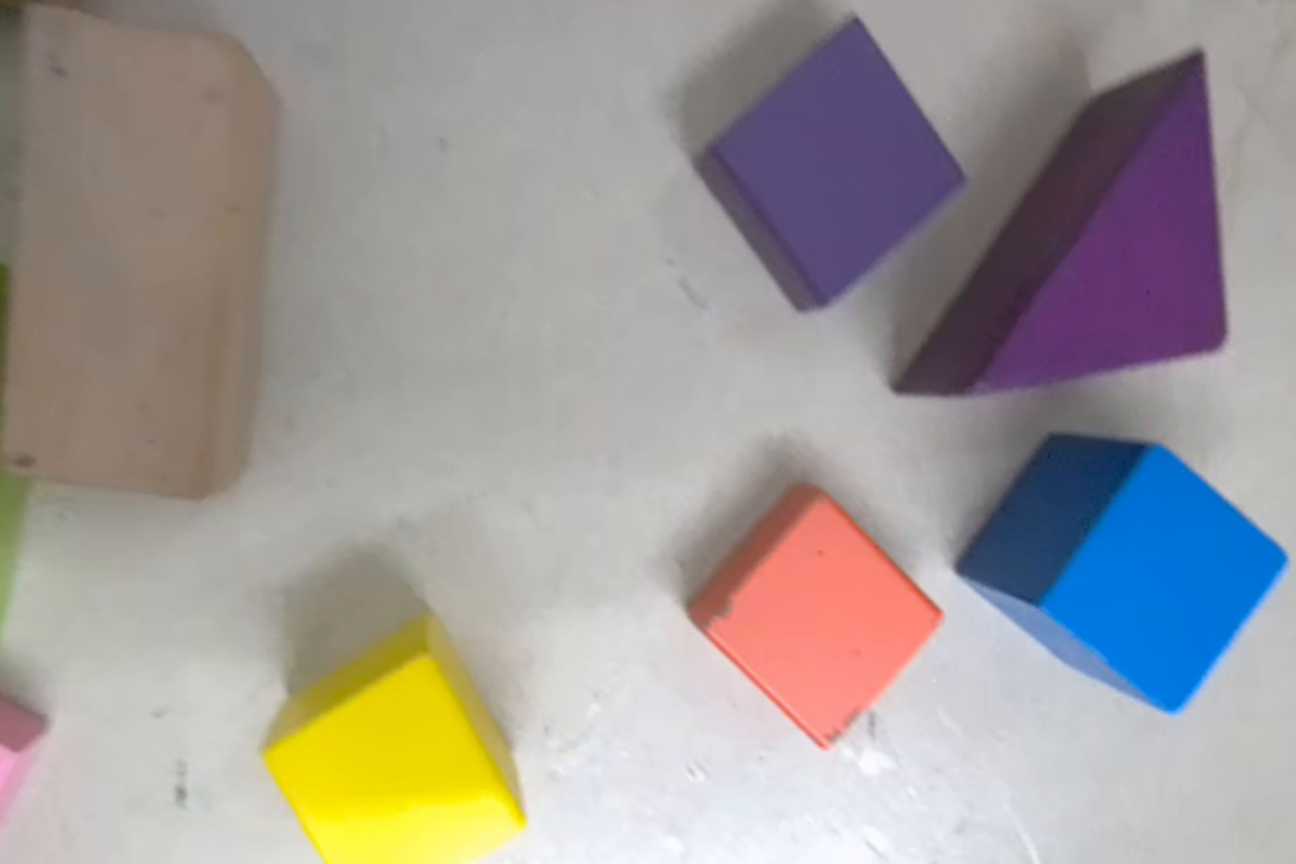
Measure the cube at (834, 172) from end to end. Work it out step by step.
Physical span ~ 3.0 cm
Opposite edges: (766, 89), (895, 246)
Span in pixels = sqrt((895 - 766)**2 + (246 - 89)**2) = 203 px
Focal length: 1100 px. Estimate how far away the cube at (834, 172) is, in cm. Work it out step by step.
Distance from the camera = focal length * physical span / span in pixels = 1100 * 3.0 / 203 = 16.3 cm
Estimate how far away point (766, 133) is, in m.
0.168
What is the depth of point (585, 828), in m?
0.197
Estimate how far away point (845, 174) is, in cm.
16.9
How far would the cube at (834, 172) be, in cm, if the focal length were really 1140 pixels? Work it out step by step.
Distance from the camera = focal length * physical span / span in pixels = 1140 * 3.0 / 203 = 16.8 cm
